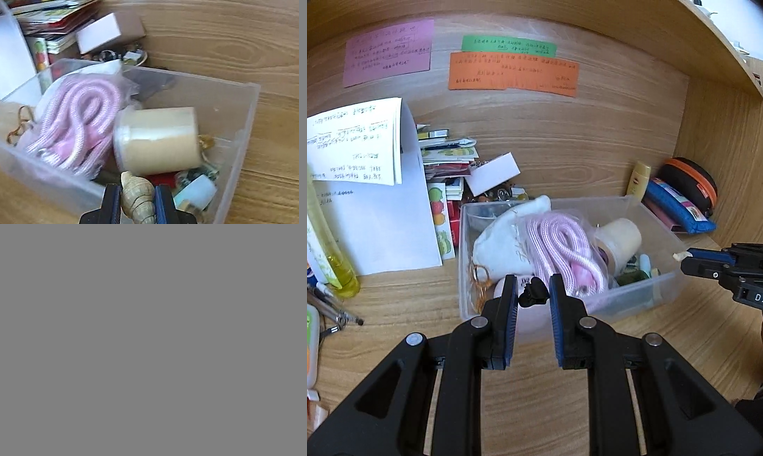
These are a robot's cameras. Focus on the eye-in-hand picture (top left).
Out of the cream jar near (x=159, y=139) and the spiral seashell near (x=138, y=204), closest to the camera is the spiral seashell.
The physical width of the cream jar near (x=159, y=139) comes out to 7 centimeters.
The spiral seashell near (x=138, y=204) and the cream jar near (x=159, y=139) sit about 9 centimeters from each other.
